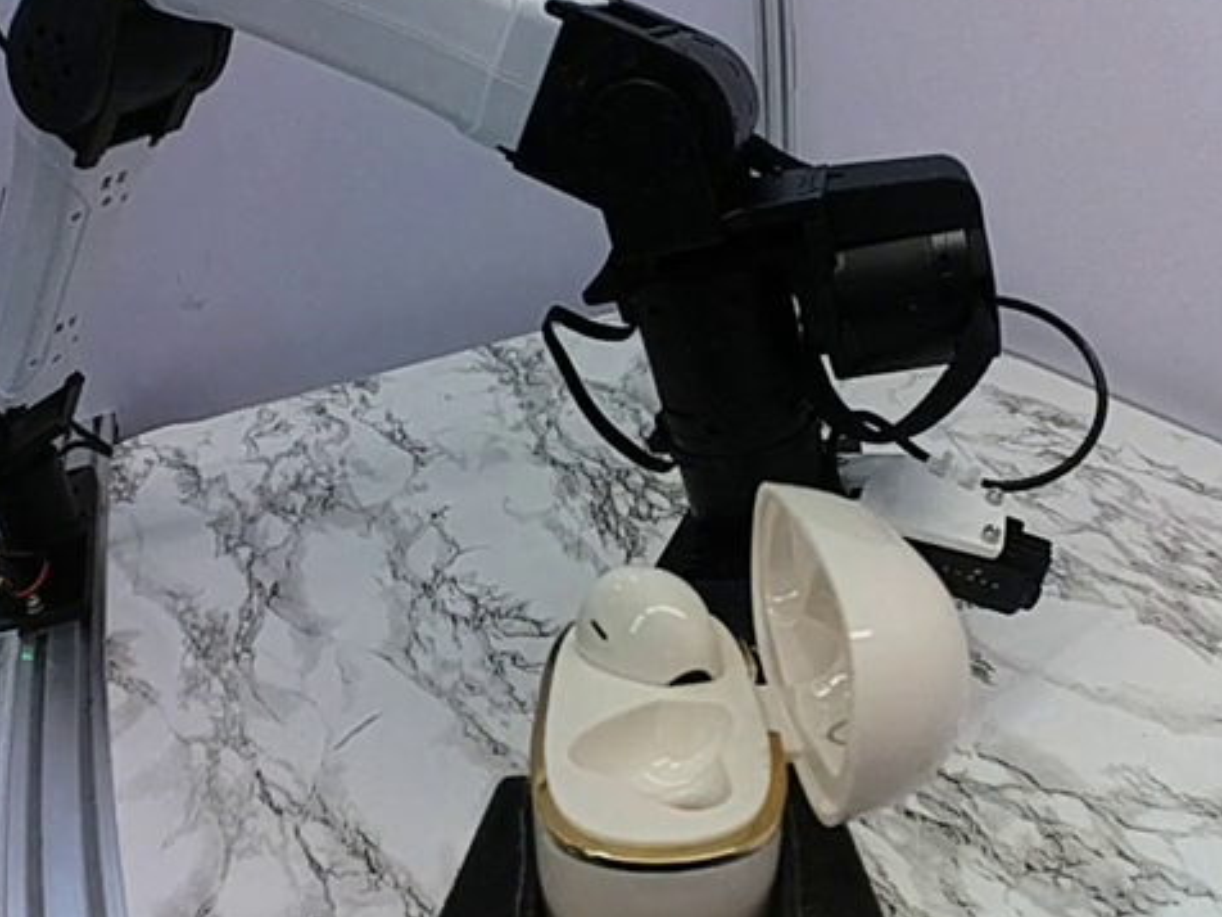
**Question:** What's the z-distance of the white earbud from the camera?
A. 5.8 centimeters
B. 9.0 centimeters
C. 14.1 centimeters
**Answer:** B.

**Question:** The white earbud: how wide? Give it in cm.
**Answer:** 1.4 centimeters.

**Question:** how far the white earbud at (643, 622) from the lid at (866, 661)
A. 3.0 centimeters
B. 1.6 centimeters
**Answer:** A.

